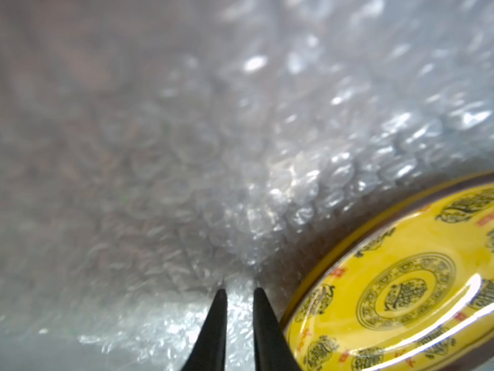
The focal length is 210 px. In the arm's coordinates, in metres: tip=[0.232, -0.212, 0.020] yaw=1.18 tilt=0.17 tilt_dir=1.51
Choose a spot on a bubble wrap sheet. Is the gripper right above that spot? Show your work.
Bubble wrap sheet: at (179, 141)
Spot straight below the gripper: (240, 289)
Gap right in the image ≈ -0.020 m
Gap up in the image ≈ 0.069 m
Image right, in the arm's axes = (cos(yaw), sin(yaw)) = (cos(1.18), sin(1.18)) = (0.381, 0.925)
Image up, in the arm's axes = (-sin(yaw), cos(yaw)) = (-0.925, 0.381)
Move = gap right × image right + gap up × image up = -0.020 × (0.381, 0.925) + 0.069 × (-0.925, 0.381) = (-0.071, 0.008) m
Target = tip + move = (0.232, -0.212) + (-0.071, 0.008) = (0.161, -0.204) m
Distance to move = √((-0.071)² + 0.008²) = 0.071 m
Lined up (within 0.02 m)? 0.071 ≥ 0.02, so no
